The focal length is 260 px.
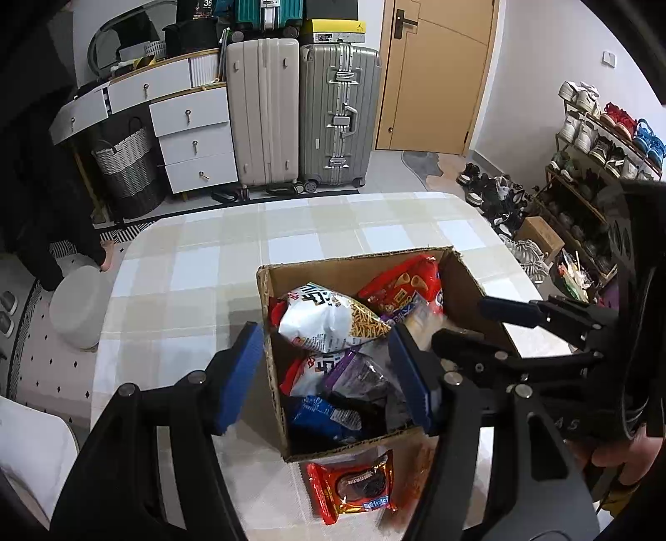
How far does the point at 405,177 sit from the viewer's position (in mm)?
1689

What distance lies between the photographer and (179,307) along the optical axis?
33.5cm

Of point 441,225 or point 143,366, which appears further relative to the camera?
point 441,225

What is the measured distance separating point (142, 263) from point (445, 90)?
2380mm

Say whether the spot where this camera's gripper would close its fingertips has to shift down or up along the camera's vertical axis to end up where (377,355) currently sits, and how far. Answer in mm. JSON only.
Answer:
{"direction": "down", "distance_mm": 48}

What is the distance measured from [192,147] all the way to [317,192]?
746 mm

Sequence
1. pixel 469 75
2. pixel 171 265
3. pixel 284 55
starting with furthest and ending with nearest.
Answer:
pixel 469 75 → pixel 284 55 → pixel 171 265

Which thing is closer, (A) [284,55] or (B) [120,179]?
(A) [284,55]

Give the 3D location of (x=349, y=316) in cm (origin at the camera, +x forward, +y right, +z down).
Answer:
(21.8, 2.0, 4.7)

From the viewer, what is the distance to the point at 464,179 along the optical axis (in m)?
1.70

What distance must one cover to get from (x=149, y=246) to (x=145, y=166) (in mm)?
1160

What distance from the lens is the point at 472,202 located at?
1.55 metres

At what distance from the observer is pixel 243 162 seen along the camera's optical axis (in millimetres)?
1232

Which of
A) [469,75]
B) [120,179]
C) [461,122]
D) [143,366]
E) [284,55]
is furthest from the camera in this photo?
[461,122]

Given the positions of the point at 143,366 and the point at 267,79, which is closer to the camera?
the point at 143,366

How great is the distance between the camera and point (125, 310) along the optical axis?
1.039 feet

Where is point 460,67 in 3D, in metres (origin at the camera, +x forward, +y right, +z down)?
(1.495, 1.154, -1.679)

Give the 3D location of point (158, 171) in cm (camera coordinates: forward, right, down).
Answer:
(126.8, -103.3, -56.4)

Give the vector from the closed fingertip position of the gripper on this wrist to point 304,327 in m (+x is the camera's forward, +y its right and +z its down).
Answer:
(0.069, -0.017, 0.017)

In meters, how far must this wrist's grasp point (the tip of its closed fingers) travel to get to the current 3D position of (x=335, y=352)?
0.10

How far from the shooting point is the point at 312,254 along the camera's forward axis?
1.384ft

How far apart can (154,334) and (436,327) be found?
36.3 centimetres

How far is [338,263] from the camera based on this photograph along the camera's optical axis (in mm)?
261

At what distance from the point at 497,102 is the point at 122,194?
122.43 inches

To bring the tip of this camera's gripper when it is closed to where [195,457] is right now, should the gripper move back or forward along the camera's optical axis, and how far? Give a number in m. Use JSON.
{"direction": "back", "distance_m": 0.085}

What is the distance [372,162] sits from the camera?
179.1 centimetres

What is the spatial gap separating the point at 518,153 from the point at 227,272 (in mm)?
2469
